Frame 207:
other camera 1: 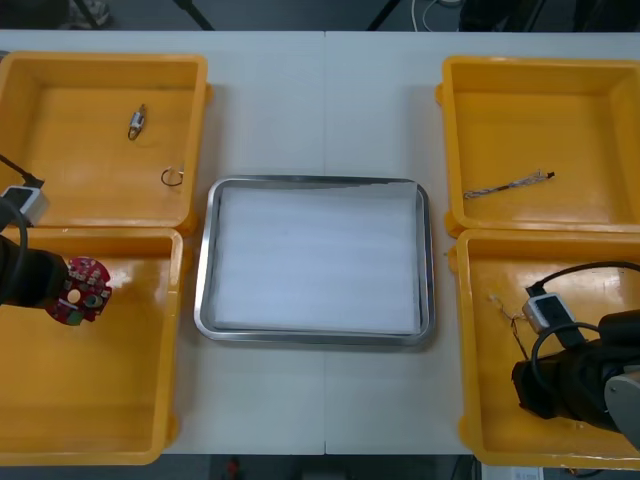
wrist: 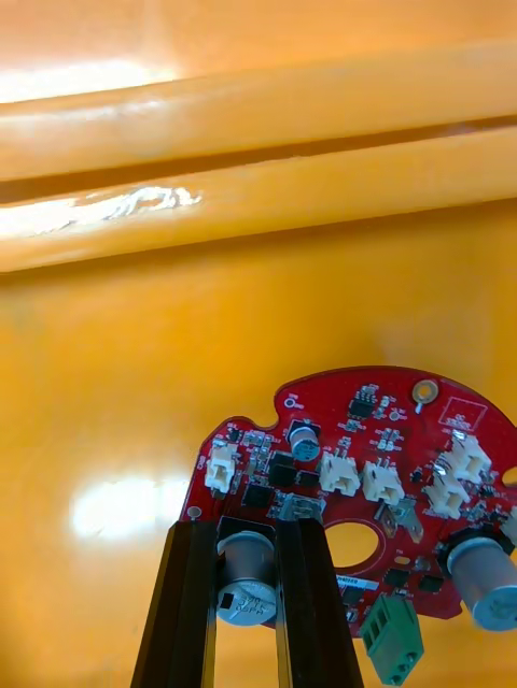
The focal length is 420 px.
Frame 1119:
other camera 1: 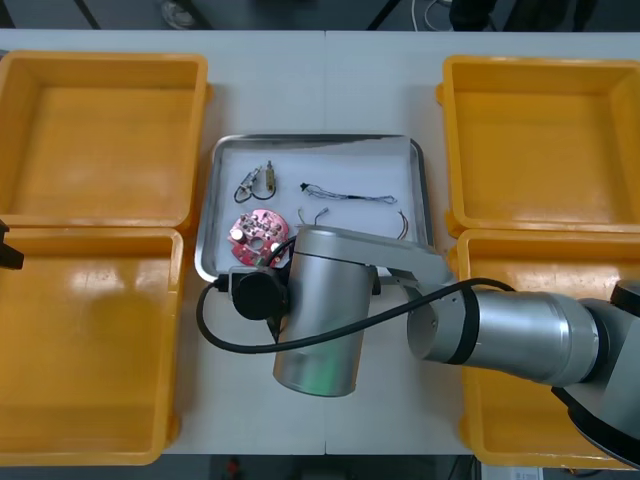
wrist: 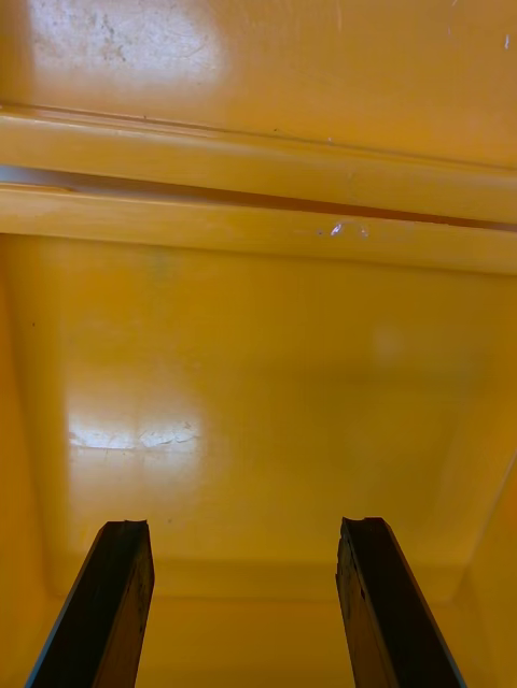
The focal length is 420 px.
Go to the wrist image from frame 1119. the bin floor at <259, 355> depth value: 0.229 m
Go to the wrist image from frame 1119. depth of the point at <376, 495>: 0.271 m
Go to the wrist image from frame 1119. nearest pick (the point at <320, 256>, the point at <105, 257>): the point at <320, 256>
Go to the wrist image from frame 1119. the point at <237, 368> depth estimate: 0.231 m
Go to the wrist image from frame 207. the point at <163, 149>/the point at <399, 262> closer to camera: the point at <163, 149>
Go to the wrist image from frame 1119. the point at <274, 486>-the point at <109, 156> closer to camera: the point at <109, 156>
